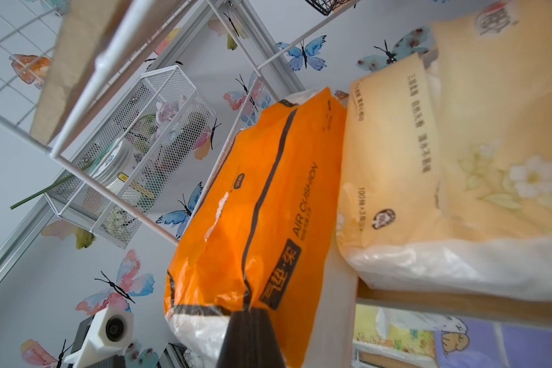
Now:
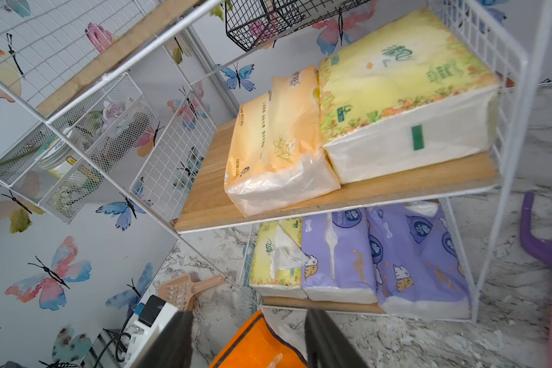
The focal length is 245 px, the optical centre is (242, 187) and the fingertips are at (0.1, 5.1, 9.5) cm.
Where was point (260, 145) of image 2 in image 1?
[421, 167]
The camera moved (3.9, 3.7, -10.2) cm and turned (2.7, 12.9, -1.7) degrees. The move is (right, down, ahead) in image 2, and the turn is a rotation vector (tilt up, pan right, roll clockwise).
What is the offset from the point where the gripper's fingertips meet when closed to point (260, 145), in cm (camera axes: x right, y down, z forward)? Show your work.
In image 1: (421, 167)
Lens distortion: small
With the camera's turn undone = (421, 167) rotated by (-2.7, -12.9, 1.7) degrees = (347, 184)
Parallax in x = 347 − 260 = 87 px
Pixels from centre = 347 − 242 = 105 px
Depth = (focal length × move right − pixels from centre × move ahead) ÷ parallax = (245 × 3.9 − 105 × (-10.2)) ÷ 87 = (955.5 − (-1071)) ÷ 87 = 2026.5 ÷ 87 = 23.3 cm
Right of the camera ≈ 1.8 cm
Down from the camera ≈ -3.7 cm
Offset = (right, down, depth) − fingertips = (1.8, -3.7, 23.3) − (0.1, 5.1, 9.5) = (1.7, -8.8, 13.8) cm
If I closed now, would that point be between the fingertips? no
